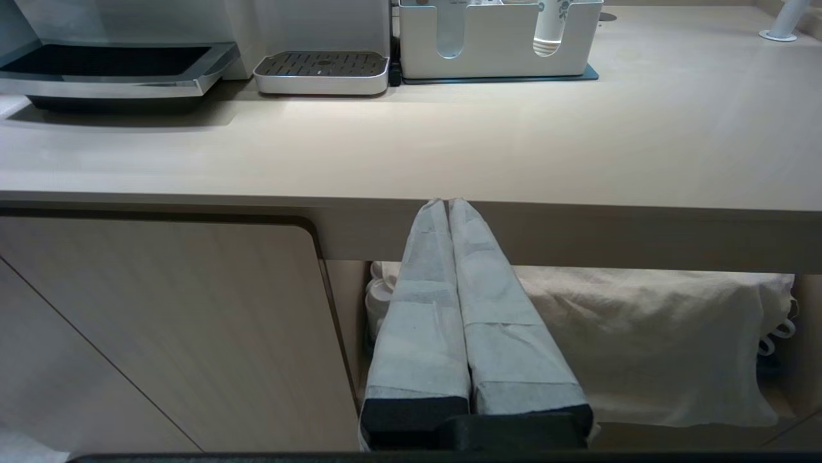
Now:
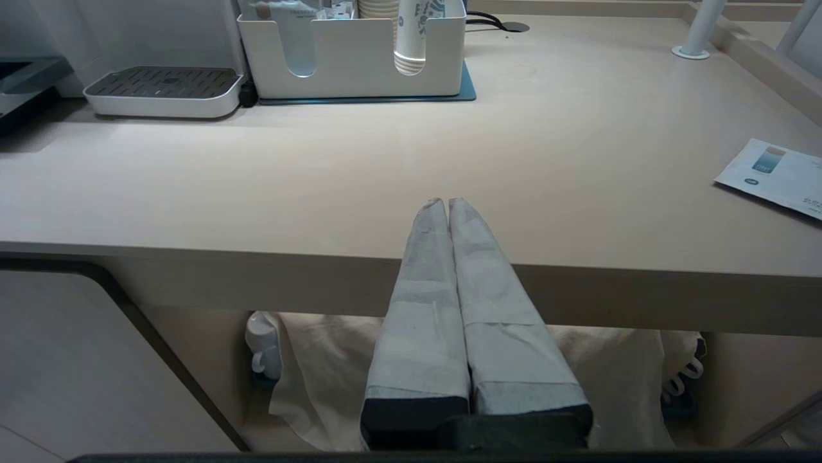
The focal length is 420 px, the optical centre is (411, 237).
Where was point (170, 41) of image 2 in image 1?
[323, 27]
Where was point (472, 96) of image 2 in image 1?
[595, 76]
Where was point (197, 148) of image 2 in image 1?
[369, 120]
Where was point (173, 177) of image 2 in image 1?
[361, 143]
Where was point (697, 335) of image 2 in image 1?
[790, 296]
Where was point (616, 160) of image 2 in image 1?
[748, 126]
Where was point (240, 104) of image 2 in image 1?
[389, 83]
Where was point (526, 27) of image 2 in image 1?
[614, 17]
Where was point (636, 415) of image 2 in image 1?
[733, 371]
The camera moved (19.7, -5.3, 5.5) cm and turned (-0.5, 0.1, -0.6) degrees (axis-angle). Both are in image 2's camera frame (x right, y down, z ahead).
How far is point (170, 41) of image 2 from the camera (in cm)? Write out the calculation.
Same point in image 1: (323, 27)
Lens distortion: small
Corrected for the turn = (323, 27) rotated by (0.5, -0.1, 0.6) degrees = (324, 21)
Disparity in x = 324 − 170 = 154 px
Pixels from centre = 324 − 411 = -87 px
Depth = (focal length × move right − pixels from centre × move ahead) ÷ disparity = (420 × 19.7 − (-87) × 5.5) ÷ 154 = (8274 − (-478.5)) ÷ 154 = 8752.5 ÷ 154 = 56.8 cm
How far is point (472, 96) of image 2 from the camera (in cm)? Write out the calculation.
Same point in image 1: (595, 76)
Lens distortion: small
Corrected for the turn = (595, 76) rotated by (0.5, -0.1, 0.6) degrees = (596, 74)
Disparity in x = 596 − 472 = 124 px
Pixels from centre = 596 − 411 = 185 px
Depth = (focal length × move right − pixels from centre × move ahead) ÷ disparity = (420 × 19.7 − 185 × 5.5) ÷ 124 = (8274 − 1017.5) ÷ 124 = 7256.5 ÷ 124 = 58.5 cm
